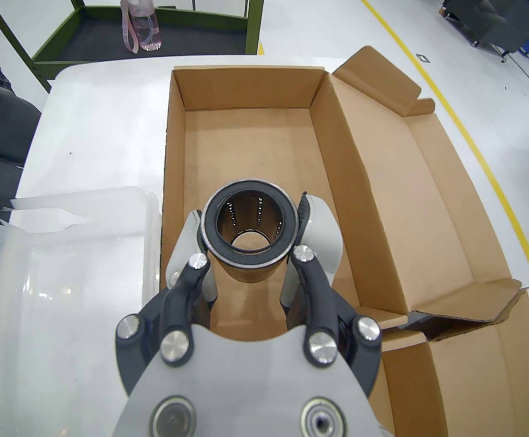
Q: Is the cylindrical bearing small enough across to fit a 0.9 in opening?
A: nope
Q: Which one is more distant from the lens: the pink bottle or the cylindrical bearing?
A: pink bottle
